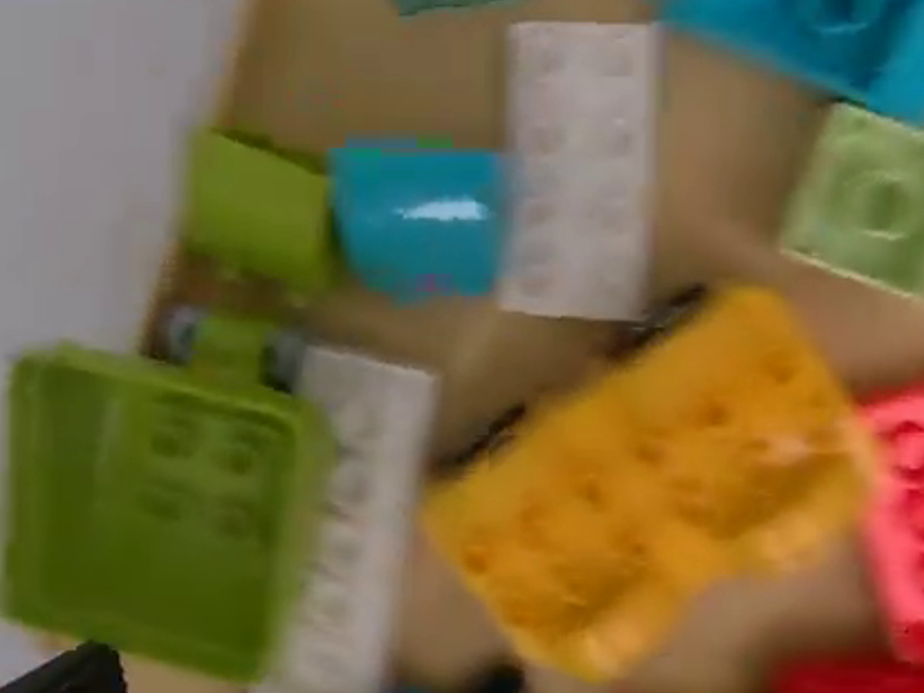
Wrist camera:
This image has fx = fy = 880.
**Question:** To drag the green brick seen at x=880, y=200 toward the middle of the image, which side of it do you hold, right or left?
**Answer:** left

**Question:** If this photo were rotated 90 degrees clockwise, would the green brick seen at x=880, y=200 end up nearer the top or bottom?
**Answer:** bottom

